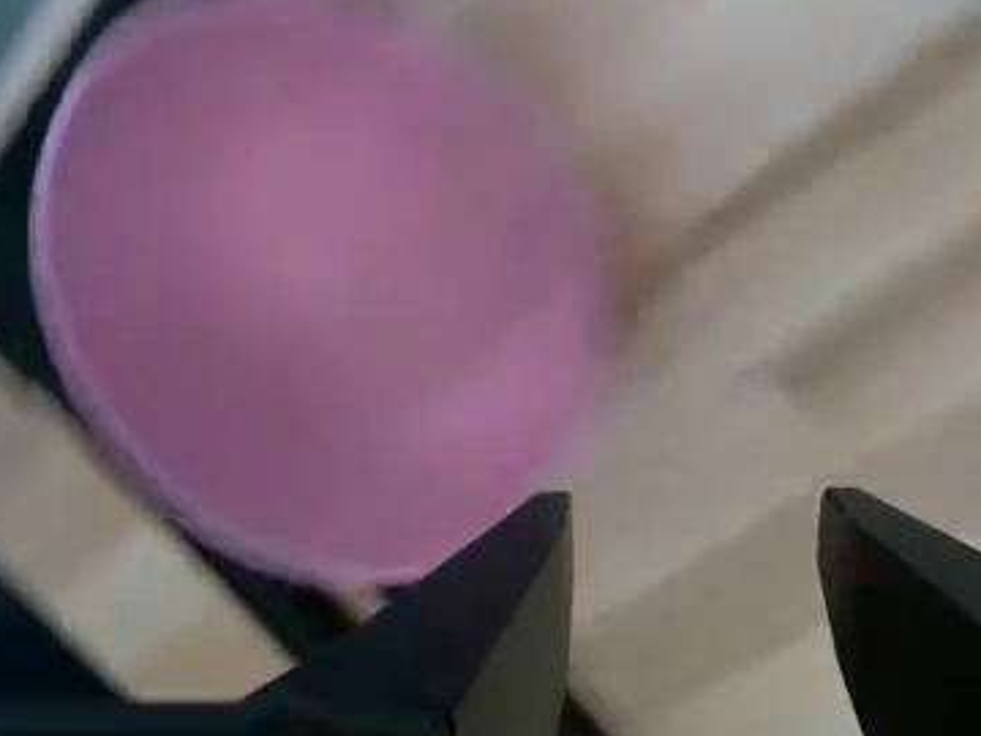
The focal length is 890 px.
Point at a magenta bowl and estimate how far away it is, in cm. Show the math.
Pixel: (317, 284)
Endpoints: (118, 457), (505, 85)
Size in pixels = √((505 − 118)² + (457 − 85)²) = 537 px
True size ≈ 15.3 cm
Depth = focal length × true size ÷ size in pixels = 890 × 15.3 ÷ 537 = 25.4 cm
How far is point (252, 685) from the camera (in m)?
0.364
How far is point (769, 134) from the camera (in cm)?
23.9
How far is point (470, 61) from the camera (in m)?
0.253
